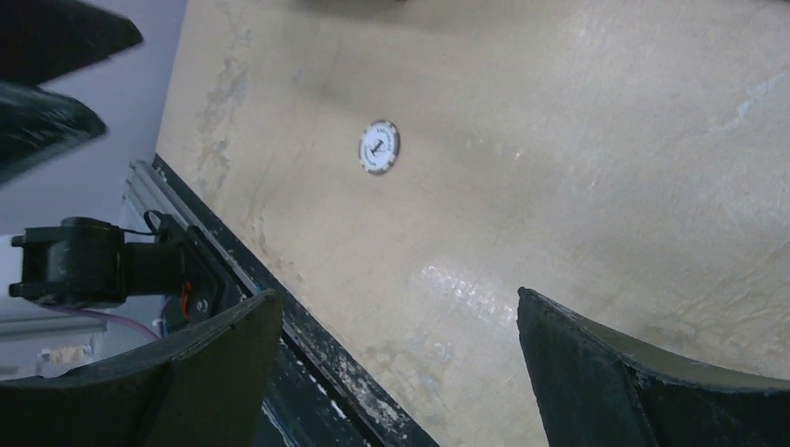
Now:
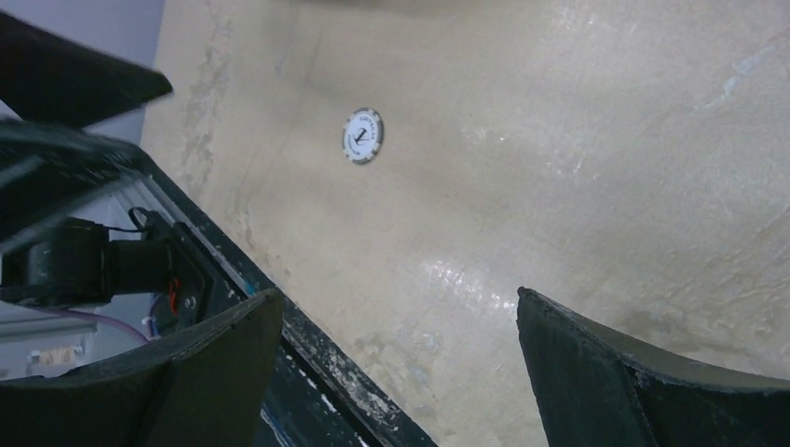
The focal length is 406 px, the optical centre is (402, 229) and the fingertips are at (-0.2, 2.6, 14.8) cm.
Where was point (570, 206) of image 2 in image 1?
[584, 222]
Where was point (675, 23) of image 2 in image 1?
[691, 48]
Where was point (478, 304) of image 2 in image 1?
[490, 316]
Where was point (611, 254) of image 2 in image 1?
[624, 270]
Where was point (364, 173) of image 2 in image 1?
[380, 184]
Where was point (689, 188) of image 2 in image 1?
[703, 208]
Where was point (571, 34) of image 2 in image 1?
[587, 55]
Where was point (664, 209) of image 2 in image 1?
[678, 228]
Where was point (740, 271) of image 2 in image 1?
[752, 290]
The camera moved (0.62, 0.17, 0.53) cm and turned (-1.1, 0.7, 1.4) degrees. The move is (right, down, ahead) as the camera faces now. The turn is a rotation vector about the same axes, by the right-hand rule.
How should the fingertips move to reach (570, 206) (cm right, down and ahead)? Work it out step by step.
In image 1: (584, 222)
Lens distortion: small
Corrected for the turn = (584, 222) rotated by (1.1, -0.7, -1.4) degrees = (578, 210)
Shift in x = 578 - 570 = 8 px, too small to triangulate
Depth by eye ≈ 19.6 cm
Right of the camera = (x - centre x) · depth / focal length = (570 - 402) · 19.6 / 406 = 8.1 cm
Down from the camera = (y - centre y) · depth / focal length = (206 - 229) · 19.6 / 406 = -1.1 cm
From the fingertips = (right, down, depth) - fingertips = (8.1, -1.1, 19.6) - (-0.2, 2.6, 14.8) = (8.3, -3.7, 4.8) cm
Is that point where the fingertips would close? no
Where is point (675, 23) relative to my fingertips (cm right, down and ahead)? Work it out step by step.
In image 1: (691, 48)
Lens distortion: small
Corrected for the turn = (691, 48) rotated by (1.1, -0.7, -1.4) degrees = (682, 33)
Shift in y = 33 - 23 = 10 px
Pixels from centre = 33 - 229 = -196 px
Depth = (focal length · move down - pixels from centre · move ahead) / shift = (406 · 0.17 - (-196) · 0.53) / 10 = (69.02 - (-103.88)) / 10 = 172.9 / 10 = 17.3 cm
Right of the camera ≈ 11.8 cm
Down from the camera ≈ -8.9 cm
From the fingertips = (right, down, depth) - fingertips = (11.8, -8.9, 17.3) - (-0.2, 2.6, 14.8) = (12.0, -11.5, 2.5) cm
Is that point where the fingertips would close? no
